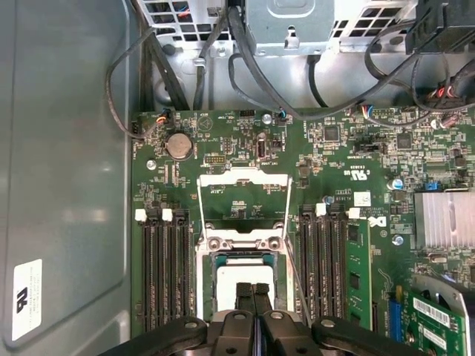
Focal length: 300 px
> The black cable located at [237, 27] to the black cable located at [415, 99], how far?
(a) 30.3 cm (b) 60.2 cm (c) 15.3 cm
(c)
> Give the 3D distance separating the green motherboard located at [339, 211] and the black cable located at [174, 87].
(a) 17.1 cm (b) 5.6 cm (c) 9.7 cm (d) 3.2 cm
(a)
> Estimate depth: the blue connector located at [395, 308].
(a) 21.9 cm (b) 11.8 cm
(a)
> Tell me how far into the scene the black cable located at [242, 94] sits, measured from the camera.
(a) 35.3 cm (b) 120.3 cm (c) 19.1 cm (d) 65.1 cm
(c)
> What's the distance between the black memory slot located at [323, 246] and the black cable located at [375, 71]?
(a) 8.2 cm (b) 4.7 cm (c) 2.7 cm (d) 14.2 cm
(d)
